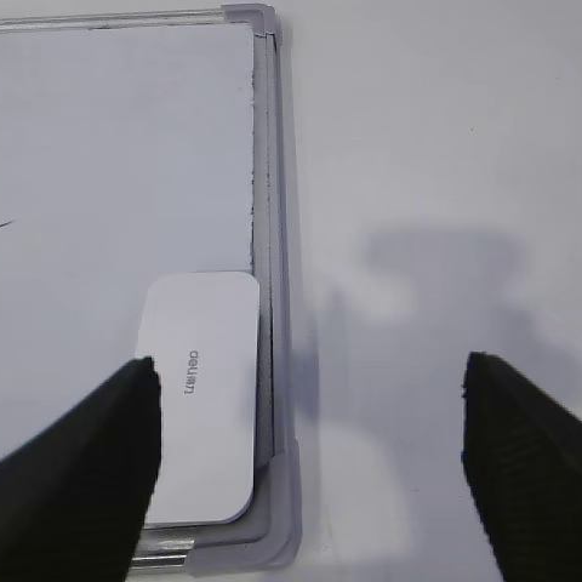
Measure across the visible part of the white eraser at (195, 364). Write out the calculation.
Real size ≈ 13.0 cm
Edges: (190, 525), (199, 273)
Apparent size = √((199 − 190)² + (525 − 273)²) = 252 px
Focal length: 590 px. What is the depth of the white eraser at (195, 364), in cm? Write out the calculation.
Distance from the camera = focal length × real size ÷ apparent size = 590 × 13.0 ÷ 252 = 30.4 cm
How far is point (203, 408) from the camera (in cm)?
27.6
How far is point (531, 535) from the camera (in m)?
0.089
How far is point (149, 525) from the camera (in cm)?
25.6
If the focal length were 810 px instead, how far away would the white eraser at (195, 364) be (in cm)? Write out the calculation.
Distance from the camera = focal length × real size ÷ apparent size = 810 × 13.0 ÷ 252 = 41.8 cm
